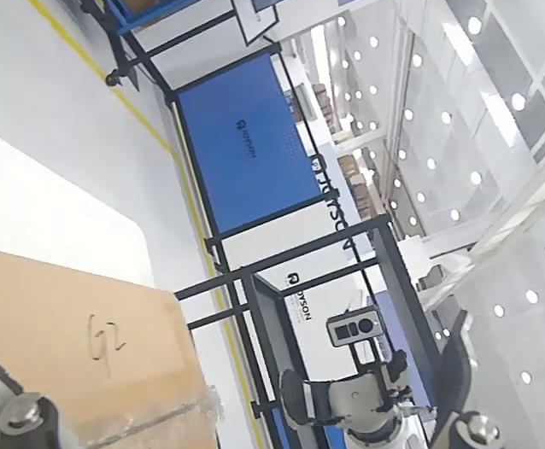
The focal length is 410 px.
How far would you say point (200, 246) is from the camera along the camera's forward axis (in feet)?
10.954

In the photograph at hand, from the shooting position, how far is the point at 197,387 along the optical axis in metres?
0.408

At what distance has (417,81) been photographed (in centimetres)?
570.9

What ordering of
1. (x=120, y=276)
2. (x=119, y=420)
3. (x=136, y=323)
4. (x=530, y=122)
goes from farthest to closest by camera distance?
1. (x=530, y=122)
2. (x=120, y=276)
3. (x=136, y=323)
4. (x=119, y=420)

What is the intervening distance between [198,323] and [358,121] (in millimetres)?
5089

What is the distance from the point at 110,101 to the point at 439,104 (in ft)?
14.381

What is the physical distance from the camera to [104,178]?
2.208 metres

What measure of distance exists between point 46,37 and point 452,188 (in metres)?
5.171

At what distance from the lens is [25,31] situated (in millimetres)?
2015

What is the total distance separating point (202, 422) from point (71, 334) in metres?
0.201

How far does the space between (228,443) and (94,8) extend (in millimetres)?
2786

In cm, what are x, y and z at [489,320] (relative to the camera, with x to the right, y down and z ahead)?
(320.5, 139.1, 590.3)

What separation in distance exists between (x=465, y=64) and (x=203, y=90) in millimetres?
3056

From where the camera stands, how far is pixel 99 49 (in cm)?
283.1

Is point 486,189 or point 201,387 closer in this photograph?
point 201,387

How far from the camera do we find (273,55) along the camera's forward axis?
12.938 feet

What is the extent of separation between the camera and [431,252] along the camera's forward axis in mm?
5628

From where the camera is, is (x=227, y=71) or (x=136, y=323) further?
(x=227, y=71)

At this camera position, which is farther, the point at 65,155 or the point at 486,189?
the point at 486,189

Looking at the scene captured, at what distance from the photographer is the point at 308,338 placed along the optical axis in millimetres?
2971

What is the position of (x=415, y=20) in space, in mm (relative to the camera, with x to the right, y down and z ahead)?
(1641, -2332, 5109)

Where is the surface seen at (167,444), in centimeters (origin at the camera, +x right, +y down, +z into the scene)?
(-8.5, 17.6, 30.3)

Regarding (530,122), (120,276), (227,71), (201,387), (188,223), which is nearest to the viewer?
(201,387)
